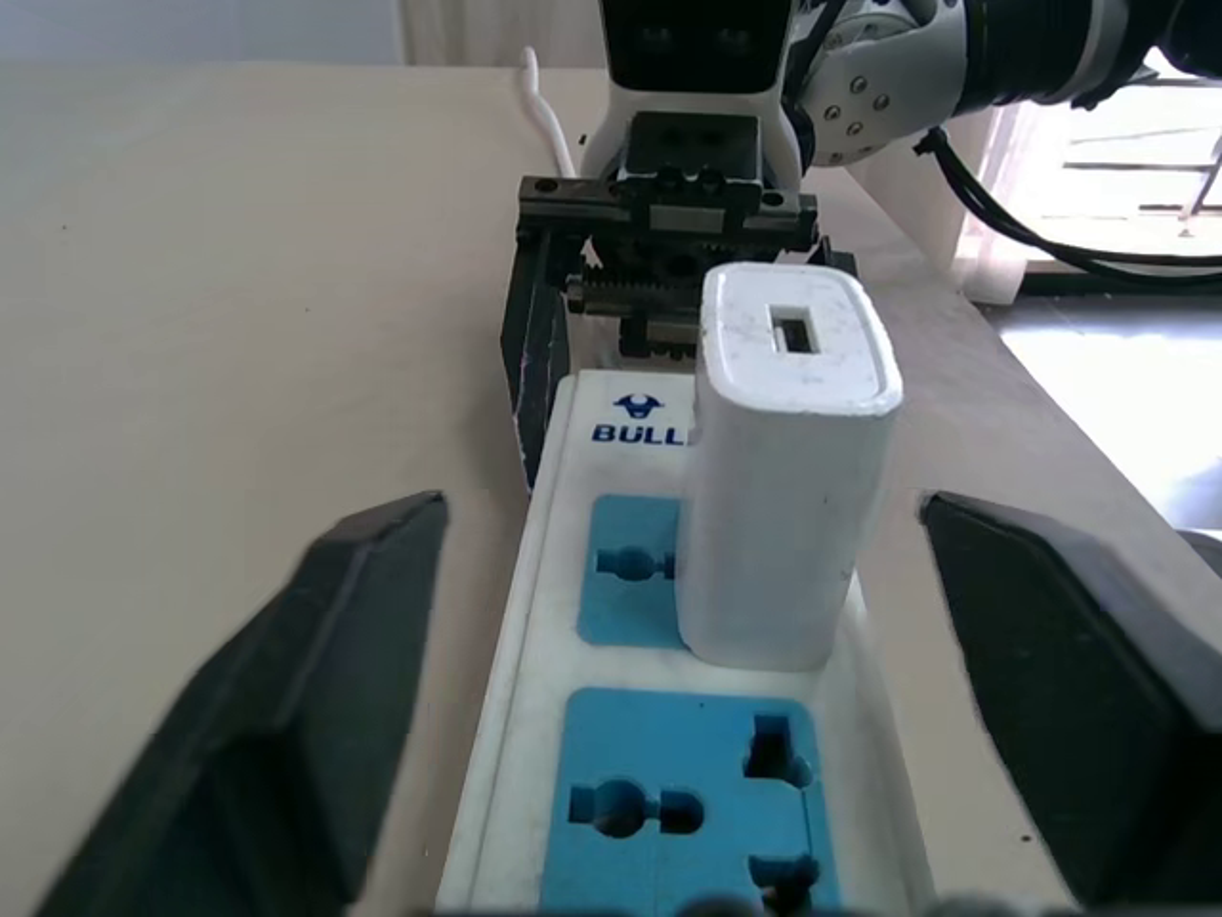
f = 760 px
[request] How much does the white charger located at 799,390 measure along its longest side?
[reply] around 6.6 centimeters
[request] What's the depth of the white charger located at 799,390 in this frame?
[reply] around 9.9 centimeters
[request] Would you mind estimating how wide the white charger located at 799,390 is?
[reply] around 2.6 centimeters
